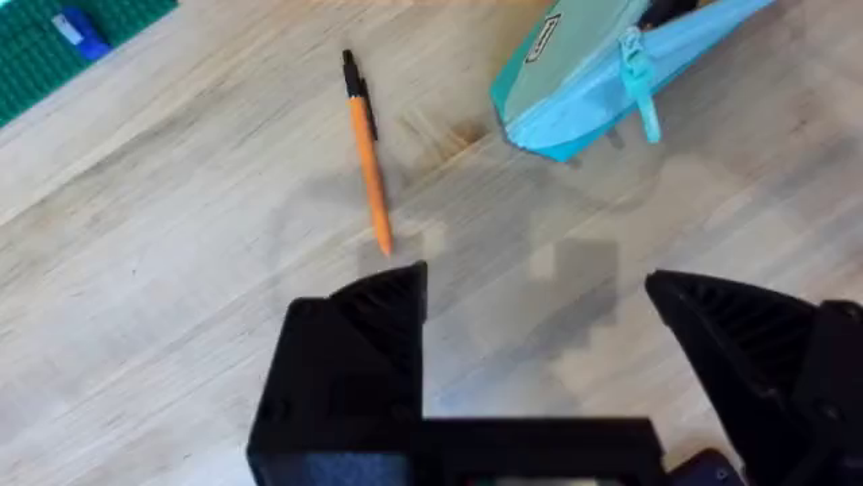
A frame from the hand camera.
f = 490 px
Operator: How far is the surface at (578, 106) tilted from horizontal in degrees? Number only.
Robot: 72
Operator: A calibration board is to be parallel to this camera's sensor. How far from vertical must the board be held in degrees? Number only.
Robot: 88
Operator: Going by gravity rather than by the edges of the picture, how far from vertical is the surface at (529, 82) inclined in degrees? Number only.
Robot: 21
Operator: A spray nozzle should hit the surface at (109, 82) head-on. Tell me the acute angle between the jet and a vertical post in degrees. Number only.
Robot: 0
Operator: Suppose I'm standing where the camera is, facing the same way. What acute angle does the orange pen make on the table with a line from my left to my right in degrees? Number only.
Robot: 80
